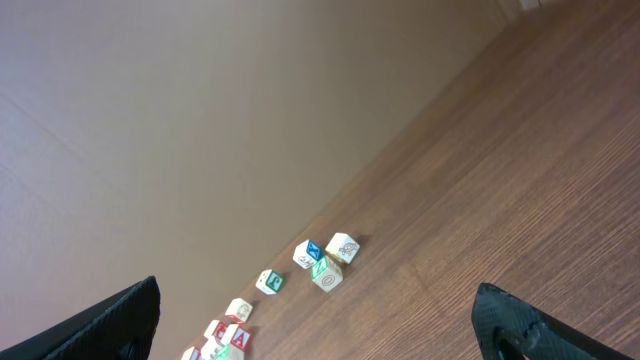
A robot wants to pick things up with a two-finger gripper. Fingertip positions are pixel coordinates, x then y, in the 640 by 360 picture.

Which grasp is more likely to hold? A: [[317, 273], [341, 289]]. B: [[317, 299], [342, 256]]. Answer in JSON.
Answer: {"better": "A", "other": "blocked"}

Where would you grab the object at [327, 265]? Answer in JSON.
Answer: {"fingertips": [[318, 289], [344, 270]]}

